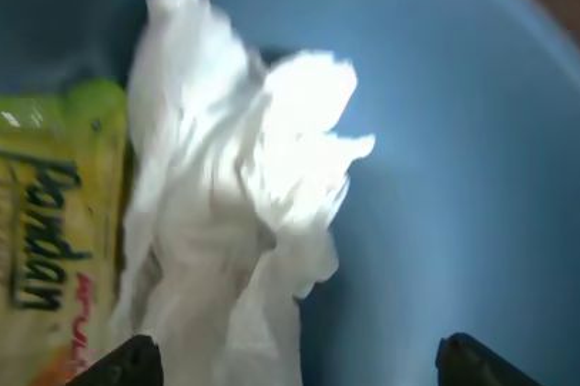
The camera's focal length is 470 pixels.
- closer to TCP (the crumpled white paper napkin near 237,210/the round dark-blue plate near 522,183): The crumpled white paper napkin
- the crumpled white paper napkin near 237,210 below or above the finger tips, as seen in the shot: Above
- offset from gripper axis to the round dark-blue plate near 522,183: Right: 53 mm and up: 28 mm
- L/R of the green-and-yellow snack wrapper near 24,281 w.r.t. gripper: Left
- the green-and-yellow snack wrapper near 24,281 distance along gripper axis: 10 mm
